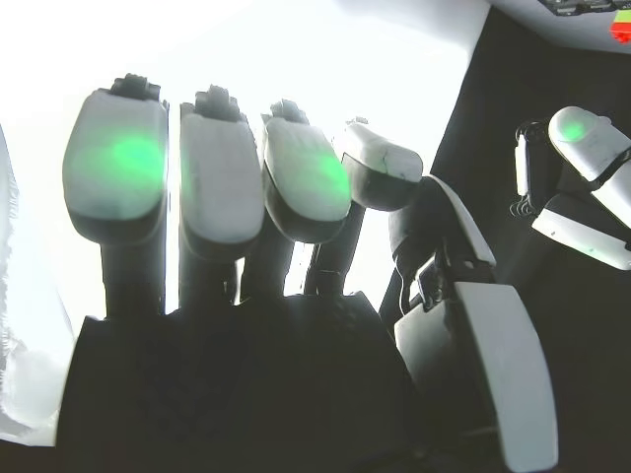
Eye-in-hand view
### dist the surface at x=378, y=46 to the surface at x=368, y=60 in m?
0.021 meters

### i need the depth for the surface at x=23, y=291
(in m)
0.334 meters

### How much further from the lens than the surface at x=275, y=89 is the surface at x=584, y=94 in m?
0.125 meters

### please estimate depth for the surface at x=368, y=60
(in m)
0.410 meters

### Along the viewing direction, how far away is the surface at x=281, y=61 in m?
0.368 meters

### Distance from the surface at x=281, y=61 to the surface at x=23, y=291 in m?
0.397 meters

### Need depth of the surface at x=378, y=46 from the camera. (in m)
0.405 meters

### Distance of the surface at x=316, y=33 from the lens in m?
0.369 meters

